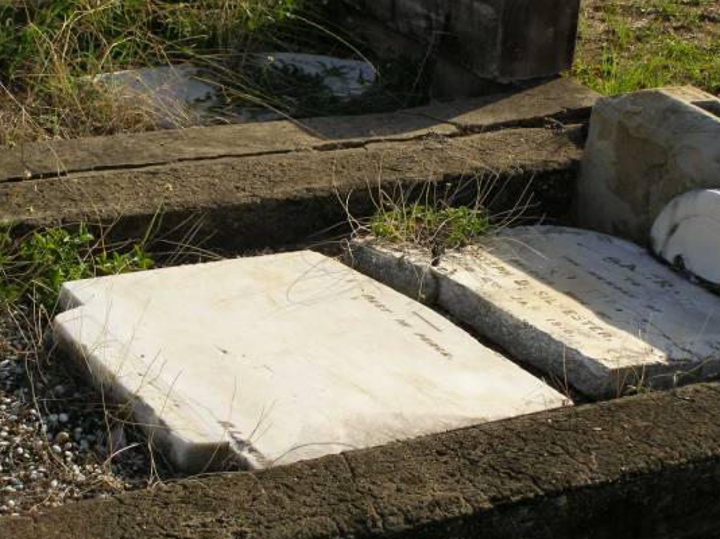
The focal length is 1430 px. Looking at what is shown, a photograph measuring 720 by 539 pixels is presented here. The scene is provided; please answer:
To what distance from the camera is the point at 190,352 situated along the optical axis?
141 inches

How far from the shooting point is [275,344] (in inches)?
144

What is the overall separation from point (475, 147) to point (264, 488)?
2.06 m

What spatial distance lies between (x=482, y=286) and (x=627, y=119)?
0.85 metres

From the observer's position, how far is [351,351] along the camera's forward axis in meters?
3.67

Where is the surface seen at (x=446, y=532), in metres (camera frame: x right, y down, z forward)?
(0.18, 0.53, 2.91)

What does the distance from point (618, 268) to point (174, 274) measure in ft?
4.23

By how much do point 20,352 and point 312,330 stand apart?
74 cm

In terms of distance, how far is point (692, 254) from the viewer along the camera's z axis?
4.14 meters

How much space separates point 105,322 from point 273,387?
1.64 ft

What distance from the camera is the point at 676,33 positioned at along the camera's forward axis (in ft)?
22.0

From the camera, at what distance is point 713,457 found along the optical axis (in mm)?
3185

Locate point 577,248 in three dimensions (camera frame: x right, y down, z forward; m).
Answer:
(0.66, -0.06, 4.31)

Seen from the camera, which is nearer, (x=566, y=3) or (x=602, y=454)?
(x=602, y=454)

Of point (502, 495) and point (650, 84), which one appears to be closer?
point (502, 495)

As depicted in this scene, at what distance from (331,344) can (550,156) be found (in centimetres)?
133

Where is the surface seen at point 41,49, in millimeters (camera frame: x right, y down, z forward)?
(-1209, -836, 5447)

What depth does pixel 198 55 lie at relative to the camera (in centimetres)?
558

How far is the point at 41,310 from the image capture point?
12.5 ft

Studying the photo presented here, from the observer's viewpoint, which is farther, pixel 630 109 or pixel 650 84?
pixel 650 84

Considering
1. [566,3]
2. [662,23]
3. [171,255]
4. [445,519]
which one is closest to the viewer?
[445,519]

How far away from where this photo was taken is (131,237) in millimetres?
4156

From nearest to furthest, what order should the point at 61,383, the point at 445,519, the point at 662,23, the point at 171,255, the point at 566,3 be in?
the point at 445,519, the point at 61,383, the point at 171,255, the point at 566,3, the point at 662,23
